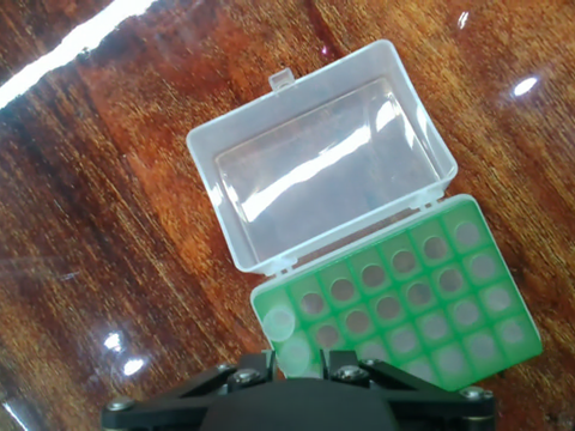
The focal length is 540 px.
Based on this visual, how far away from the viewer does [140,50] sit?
411mm

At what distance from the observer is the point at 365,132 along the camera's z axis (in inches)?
15.14

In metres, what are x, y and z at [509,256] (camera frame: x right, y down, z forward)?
(0.163, 0.030, 0.393)

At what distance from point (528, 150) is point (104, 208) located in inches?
12.53

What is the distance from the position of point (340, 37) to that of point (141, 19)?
0.491ft

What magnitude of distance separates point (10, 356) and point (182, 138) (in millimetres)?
213

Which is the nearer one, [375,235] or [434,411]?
[434,411]

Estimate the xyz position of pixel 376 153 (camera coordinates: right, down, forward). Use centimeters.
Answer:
(6.4, -4.4, 38.5)

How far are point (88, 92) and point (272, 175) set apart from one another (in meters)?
0.155

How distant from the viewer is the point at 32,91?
419mm

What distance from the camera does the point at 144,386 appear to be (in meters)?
0.418

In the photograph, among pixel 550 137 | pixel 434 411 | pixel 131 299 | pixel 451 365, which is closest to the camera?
pixel 434 411

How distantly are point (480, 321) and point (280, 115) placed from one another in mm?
195

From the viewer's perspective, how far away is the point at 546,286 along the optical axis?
0.392 metres

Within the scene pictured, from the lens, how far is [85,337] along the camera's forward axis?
420 mm

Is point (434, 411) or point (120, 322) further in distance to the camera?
point (120, 322)

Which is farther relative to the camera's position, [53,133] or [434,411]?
[53,133]

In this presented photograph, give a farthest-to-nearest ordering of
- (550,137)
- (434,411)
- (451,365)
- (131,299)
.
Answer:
1. (131,299)
2. (550,137)
3. (451,365)
4. (434,411)

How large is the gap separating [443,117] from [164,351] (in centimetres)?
27.2

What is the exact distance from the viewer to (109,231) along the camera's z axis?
16.41 inches

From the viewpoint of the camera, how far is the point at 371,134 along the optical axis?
0.384m

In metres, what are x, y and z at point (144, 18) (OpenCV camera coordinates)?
(-0.107, -0.148, 0.410)

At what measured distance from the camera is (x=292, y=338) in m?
0.270
